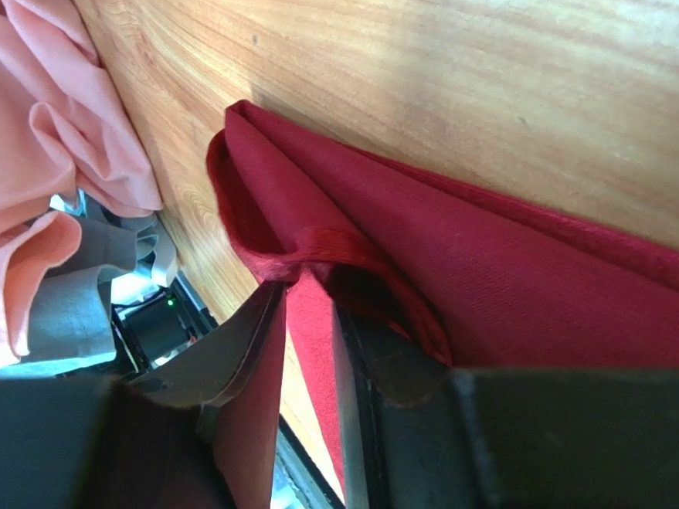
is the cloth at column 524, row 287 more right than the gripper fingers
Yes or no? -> Yes
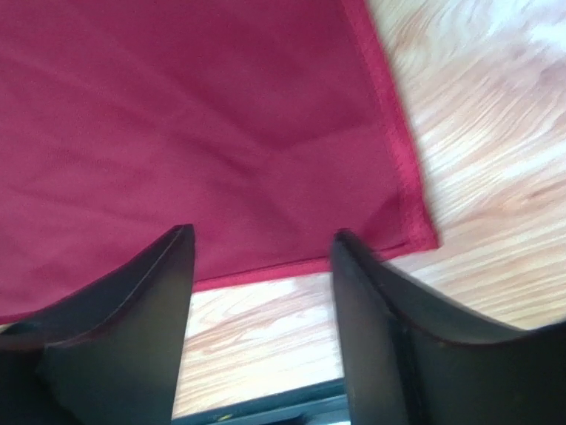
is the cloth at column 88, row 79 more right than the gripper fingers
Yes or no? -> No
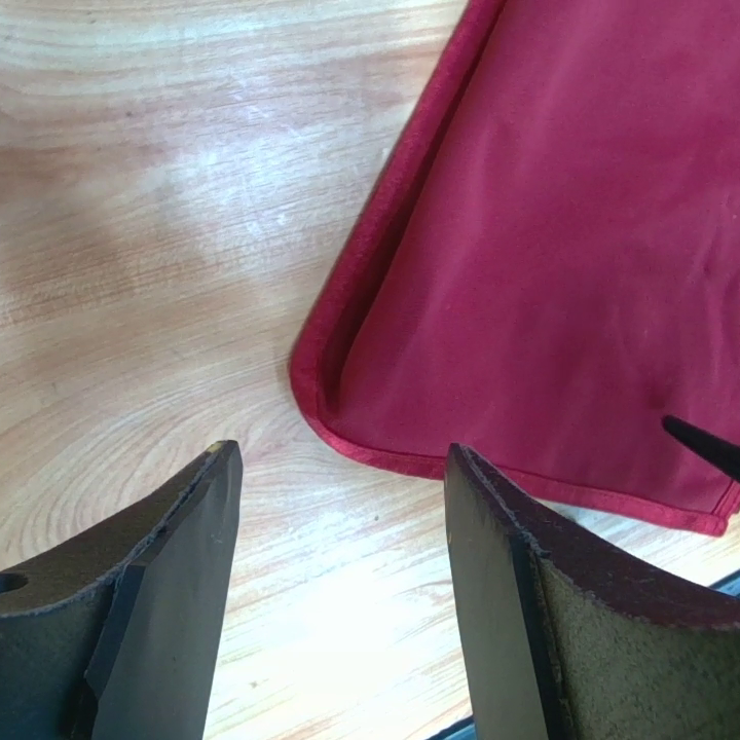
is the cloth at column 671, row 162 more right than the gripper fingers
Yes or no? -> Yes
